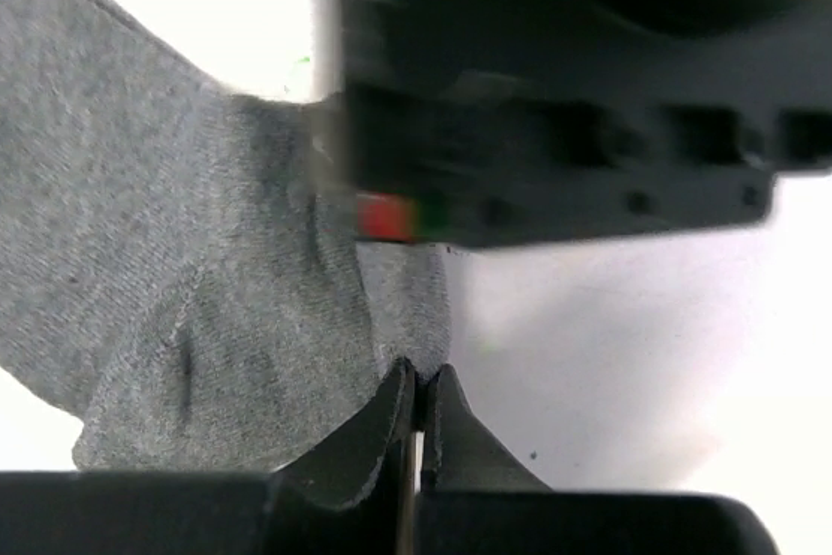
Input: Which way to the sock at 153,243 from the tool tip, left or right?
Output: left
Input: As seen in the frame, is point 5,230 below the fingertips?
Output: no
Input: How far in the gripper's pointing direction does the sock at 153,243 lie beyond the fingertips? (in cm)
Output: roughly 2.4 centimeters
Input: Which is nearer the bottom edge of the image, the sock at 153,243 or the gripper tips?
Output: the gripper tips
